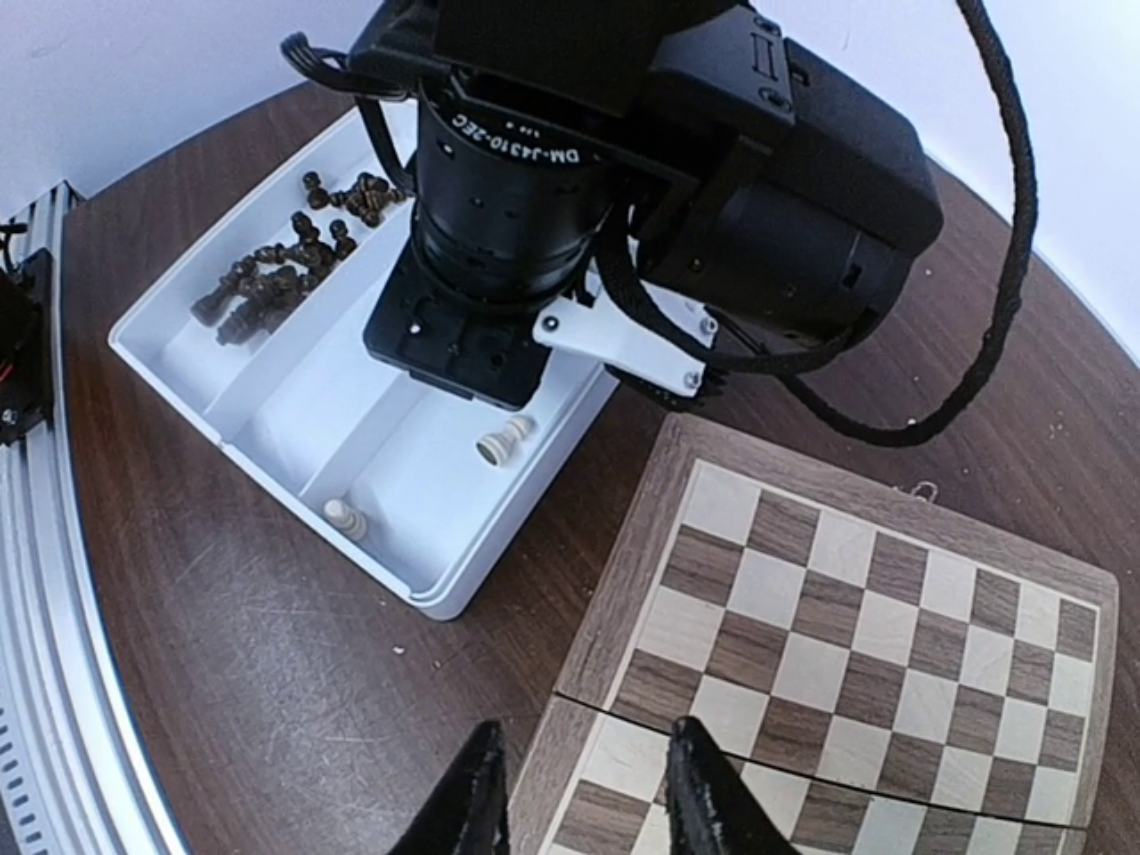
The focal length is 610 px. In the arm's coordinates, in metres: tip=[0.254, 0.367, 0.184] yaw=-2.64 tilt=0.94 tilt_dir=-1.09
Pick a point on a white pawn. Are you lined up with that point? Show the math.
White pawn: at (496, 446)
Where the gripper would land if lowered vertically: (581, 743)
Error right in the picture ≈ -0.040 m
Error up in the picture ≈ 0.139 m
Picture right, in the arm's axes = (cos(yaw), sin(yaw)) = (cos(-2.64), sin(-2.64)) = (-0.877, -0.481)
Picture up, in the arm's axes = (-sin(yaw), cos(yaw)) = (0.481, -0.877)
Move = error right · picture right + error up · picture up = -0.040 · (-0.877, -0.481) + 0.139 · (0.481, -0.877) = (0.102, -0.103) m
New position = tip + move = (0.254, 0.367) + (0.102, -0.103) = (0.356, 0.264) m
Length of the move = √(0.102² + (-0.103)²) = 0.145 m
Lined up (within 0.02 m)? 0.145 ≥ 0.02, so no
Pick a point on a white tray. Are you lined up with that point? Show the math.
White tray: at (323, 423)
Where the gripper would land if lowered vertically: (581, 743)
Error right in the picture ≈ -0.137 m
Error up in the picture ≈ 0.157 m
Picture right, in the arm's axes = (cos(yaw), sin(yaw)) = (cos(-2.64), sin(-2.64)) = (-0.877, -0.481)
Picture up, in the arm's axes = (-sin(yaw), cos(yaw)) = (0.481, -0.877)
Move = error right · picture right + error up · picture up = -0.137 · (-0.877, -0.481) + 0.157 · (0.481, -0.877) = (0.196, -0.072) m
New position = tip + move = (0.254, 0.367) + (0.196, -0.072) = (0.450, 0.295) m
Length of the move = √(0.196² + (-0.072)²) = 0.209 m
Lined up (within 0.02 m)? 0.209 ≥ 0.02, so no
